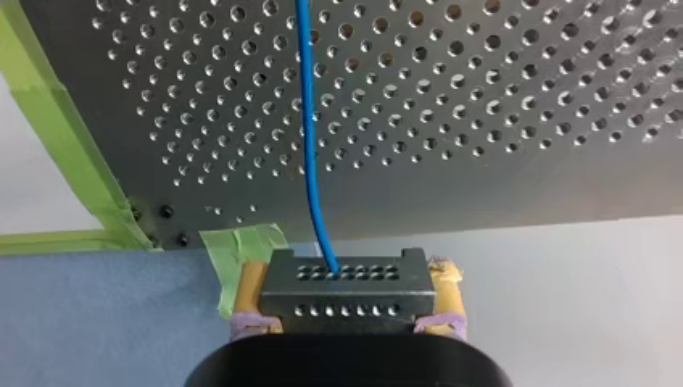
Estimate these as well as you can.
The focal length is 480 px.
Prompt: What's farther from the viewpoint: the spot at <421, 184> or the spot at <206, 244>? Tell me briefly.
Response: The spot at <206, 244> is the farther one.

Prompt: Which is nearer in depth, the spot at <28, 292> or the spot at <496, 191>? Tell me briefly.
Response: The spot at <496, 191>, I think.

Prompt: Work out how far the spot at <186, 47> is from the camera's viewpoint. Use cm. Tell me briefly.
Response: Somewhere near 30 centimeters.

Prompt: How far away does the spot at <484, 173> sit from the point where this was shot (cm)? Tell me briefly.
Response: It's 32 centimeters away.

